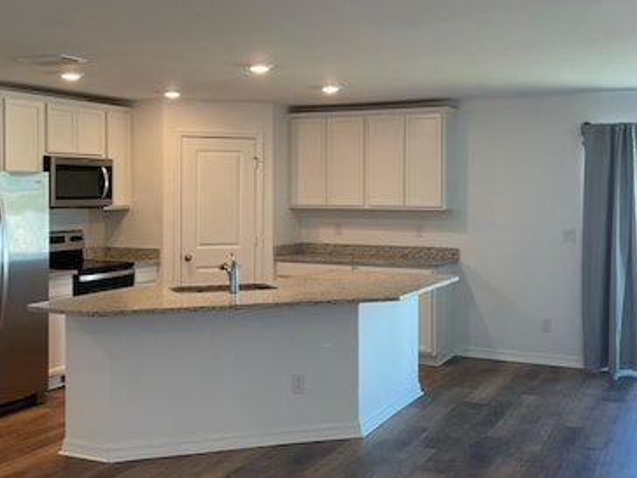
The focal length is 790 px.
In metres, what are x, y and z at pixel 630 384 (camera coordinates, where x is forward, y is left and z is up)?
(6.16, -2.38, -1.11)

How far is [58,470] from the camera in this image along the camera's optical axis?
166 inches

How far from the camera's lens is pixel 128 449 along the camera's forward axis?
4.38 metres

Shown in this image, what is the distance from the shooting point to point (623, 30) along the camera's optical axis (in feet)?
13.2

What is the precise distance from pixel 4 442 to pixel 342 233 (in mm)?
3831

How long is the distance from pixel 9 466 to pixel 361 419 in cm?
202

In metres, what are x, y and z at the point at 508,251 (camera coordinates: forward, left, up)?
(6.96, -1.65, -0.10)

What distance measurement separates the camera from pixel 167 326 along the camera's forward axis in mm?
4430

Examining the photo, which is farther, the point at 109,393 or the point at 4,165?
the point at 4,165

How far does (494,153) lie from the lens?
6950 millimetres

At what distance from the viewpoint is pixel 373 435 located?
191 inches

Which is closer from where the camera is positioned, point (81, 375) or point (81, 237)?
point (81, 375)

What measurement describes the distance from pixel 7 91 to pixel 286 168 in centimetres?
270

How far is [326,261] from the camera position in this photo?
7184 mm

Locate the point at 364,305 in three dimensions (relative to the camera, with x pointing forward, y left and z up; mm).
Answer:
(4866, -281, -405)

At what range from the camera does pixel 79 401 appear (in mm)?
4428

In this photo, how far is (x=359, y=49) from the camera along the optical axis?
4.49 meters

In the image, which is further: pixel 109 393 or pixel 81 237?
pixel 81 237

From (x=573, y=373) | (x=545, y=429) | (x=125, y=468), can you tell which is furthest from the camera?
(x=573, y=373)

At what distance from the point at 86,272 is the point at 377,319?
7.90 ft

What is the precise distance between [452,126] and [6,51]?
12.7ft

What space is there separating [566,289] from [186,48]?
3.98 meters

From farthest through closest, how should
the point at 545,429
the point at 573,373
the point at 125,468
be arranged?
the point at 573,373
the point at 545,429
the point at 125,468
